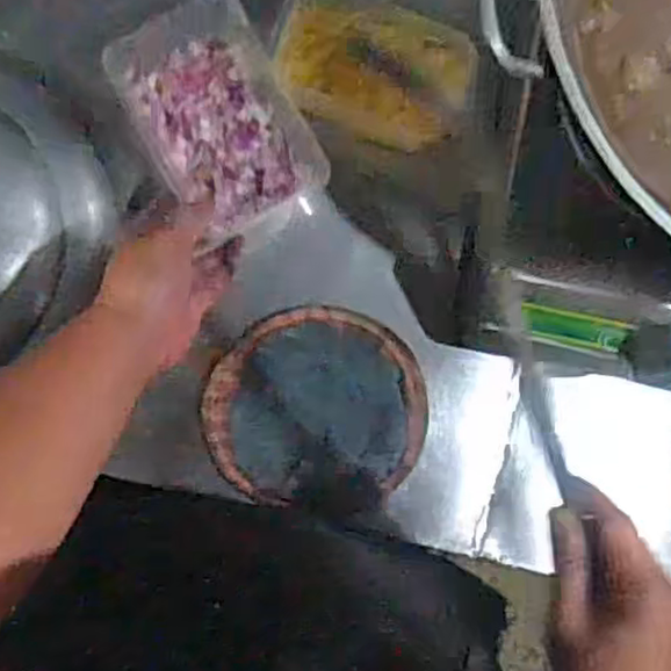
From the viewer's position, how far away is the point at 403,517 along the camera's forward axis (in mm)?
687

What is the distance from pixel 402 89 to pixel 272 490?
338 mm

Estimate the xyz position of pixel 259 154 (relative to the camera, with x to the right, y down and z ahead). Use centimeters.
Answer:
(-6.2, -14.5, 67.5)

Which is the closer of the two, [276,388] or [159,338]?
[159,338]

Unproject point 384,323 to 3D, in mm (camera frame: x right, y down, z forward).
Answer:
(41, -9, 706)

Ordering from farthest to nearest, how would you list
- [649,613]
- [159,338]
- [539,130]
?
[539,130], [159,338], [649,613]

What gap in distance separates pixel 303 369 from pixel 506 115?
0.255 meters

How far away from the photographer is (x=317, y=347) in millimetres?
678

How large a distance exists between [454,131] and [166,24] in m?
0.245

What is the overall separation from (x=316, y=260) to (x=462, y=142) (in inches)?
5.94

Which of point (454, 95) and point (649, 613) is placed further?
point (454, 95)

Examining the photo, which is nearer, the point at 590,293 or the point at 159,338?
the point at 159,338

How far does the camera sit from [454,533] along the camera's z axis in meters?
0.694

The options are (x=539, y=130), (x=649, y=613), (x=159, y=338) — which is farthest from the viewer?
(x=539, y=130)

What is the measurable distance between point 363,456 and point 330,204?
8.34 inches

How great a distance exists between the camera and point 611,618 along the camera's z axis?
0.432m

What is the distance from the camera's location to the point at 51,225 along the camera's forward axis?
63.1 centimetres

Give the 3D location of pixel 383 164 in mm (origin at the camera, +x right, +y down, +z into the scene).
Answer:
(39, -139, 685)

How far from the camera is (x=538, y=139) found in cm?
65.0

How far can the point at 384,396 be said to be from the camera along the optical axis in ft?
2.246

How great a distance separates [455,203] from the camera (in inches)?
26.87

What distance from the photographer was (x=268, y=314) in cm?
69.8

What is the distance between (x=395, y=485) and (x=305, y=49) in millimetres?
358
